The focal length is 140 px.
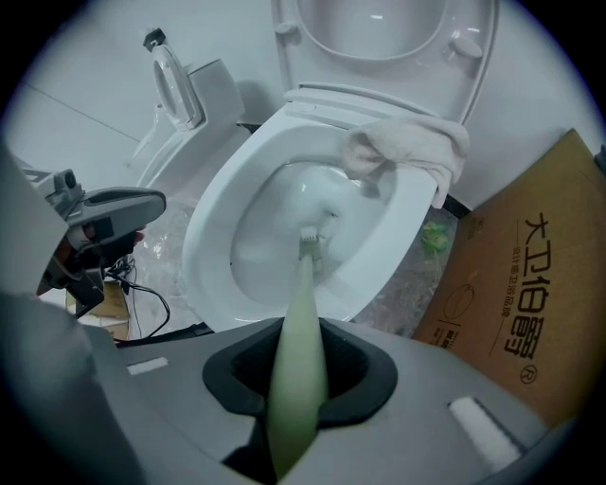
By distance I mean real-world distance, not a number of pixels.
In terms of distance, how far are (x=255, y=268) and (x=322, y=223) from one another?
266 millimetres

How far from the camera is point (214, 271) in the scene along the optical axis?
0.738 feet

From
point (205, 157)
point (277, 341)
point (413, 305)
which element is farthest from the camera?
point (205, 157)

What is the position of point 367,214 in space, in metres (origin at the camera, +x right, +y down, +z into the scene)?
(0.155, -0.074, 0.321)

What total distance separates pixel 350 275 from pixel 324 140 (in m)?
0.281

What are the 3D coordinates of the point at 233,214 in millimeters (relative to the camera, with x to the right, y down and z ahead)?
(-141, -63, 270)

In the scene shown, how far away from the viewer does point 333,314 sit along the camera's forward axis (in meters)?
0.146

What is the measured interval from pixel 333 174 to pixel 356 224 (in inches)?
5.72

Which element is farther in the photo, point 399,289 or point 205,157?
point 205,157

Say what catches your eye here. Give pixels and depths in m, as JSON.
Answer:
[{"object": "bowl", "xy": [213, 238], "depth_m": 0.237}, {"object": "handle", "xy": [298, 351], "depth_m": 0.069}]

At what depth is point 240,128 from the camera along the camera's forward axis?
2.029 feet

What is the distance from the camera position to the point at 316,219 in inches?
18.46

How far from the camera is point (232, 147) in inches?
25.90

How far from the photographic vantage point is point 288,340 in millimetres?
75

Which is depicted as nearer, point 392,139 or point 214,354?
point 214,354

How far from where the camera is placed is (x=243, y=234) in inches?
12.65

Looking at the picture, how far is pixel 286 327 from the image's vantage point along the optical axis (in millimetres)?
85

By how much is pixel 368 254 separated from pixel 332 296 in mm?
63
